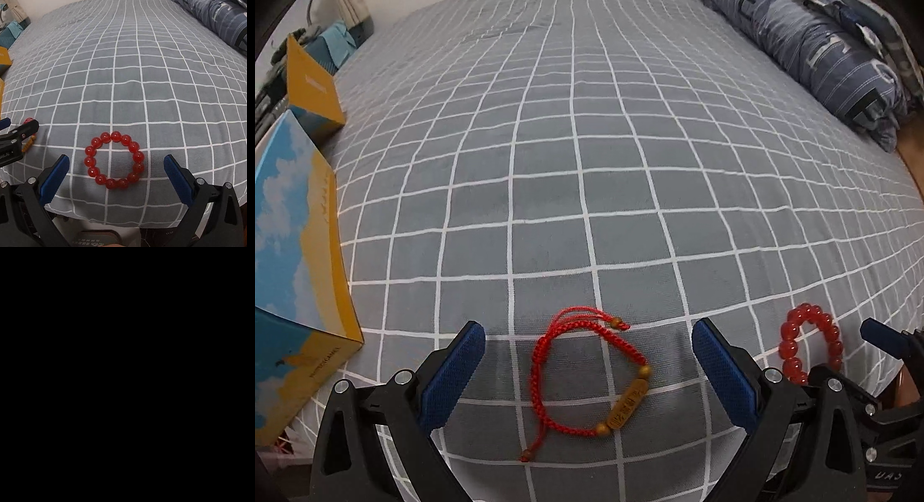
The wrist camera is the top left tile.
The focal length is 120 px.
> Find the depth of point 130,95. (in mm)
Roughly 171 mm from the viewpoint.
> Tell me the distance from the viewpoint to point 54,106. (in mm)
Approximately 174 mm.
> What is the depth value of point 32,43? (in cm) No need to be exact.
38 cm or so.
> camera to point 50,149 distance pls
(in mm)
145 mm or so.
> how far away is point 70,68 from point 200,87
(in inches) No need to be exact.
I get 10 in.
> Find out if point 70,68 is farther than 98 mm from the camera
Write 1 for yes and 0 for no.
1
